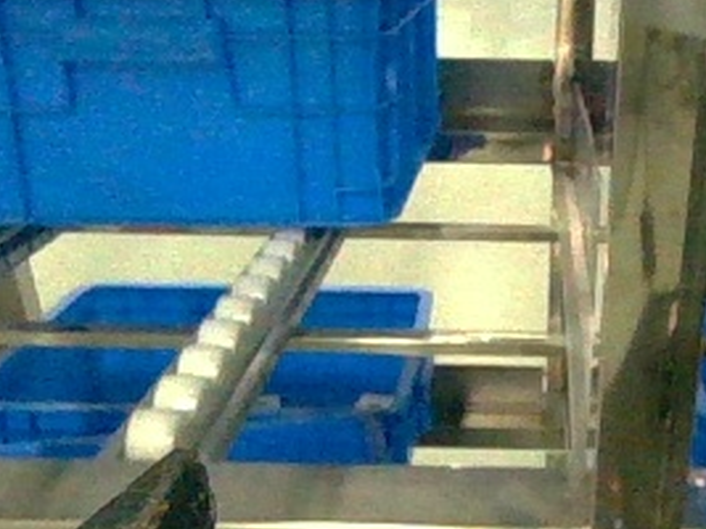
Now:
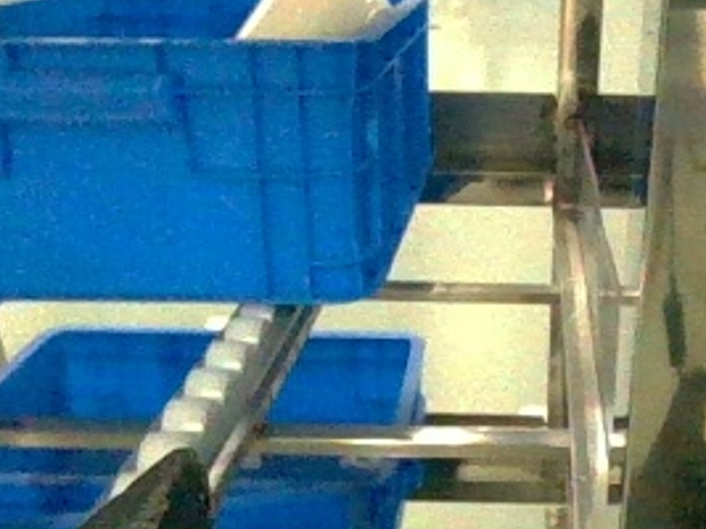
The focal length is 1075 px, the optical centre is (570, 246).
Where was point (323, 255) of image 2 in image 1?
[350, 182]
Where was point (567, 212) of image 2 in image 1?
[564, 169]
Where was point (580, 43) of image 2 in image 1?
[575, 17]
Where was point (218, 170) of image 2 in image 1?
[257, 107]
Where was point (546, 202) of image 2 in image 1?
[545, 160]
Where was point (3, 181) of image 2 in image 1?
[69, 116]
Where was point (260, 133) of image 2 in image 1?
[294, 74]
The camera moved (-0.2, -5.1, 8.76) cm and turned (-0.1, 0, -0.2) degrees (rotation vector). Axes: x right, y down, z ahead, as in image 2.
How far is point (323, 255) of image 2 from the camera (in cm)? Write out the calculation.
In image 1: (350, 182)
Lens distortion: small
With the camera's turn undone = (350, 182) rotated by (0.1, 0, 0.2) degrees = (350, 179)
Disparity in y = 179 - 255 = -76 px
Pixels from centre = 179 - 246 = -67 px
Depth = (focal length * move down - pixels from centre * move ahead) / disparity = (1075 * (-5.1) - (-67) * 8.76) / (-76) = (-5482.5 - (-586.92)) / (-76) = -4895.58 / (-76) = 64.4 cm
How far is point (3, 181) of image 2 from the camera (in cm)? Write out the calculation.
In image 1: (69, 116)
Lens distortion: small
With the camera's turn undone = (69, 116) rotated by (0.1, 0, 0.2) degrees = (69, 112)
Disparity in y = 112 - 181 = -69 px
Pixels from centre = 112 - 246 = -134 px
Depth = (focal length * move down - pixels from centre * move ahead) / disparity = (1075 * (-5.1) - (-134) * 8.76) / (-69) = (-5482.5 - (-1173.84)) / (-69) = -4308.66 / (-69) = 62.4 cm
